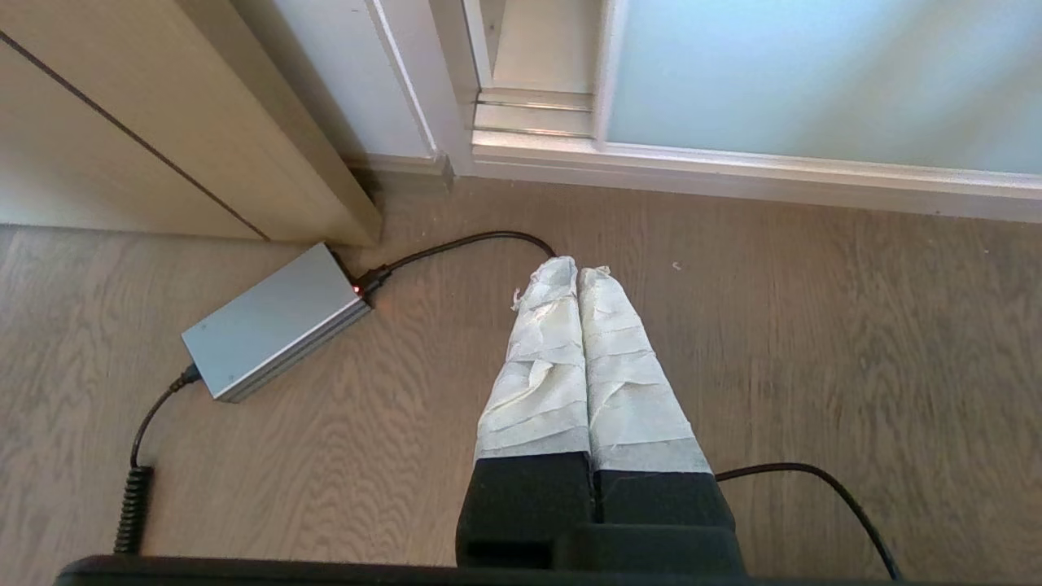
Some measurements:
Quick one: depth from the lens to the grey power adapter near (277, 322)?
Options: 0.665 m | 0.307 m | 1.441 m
0.665 m
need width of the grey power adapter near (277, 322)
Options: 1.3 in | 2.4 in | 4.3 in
4.3 in
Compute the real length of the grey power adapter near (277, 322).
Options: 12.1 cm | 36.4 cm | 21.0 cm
21.0 cm
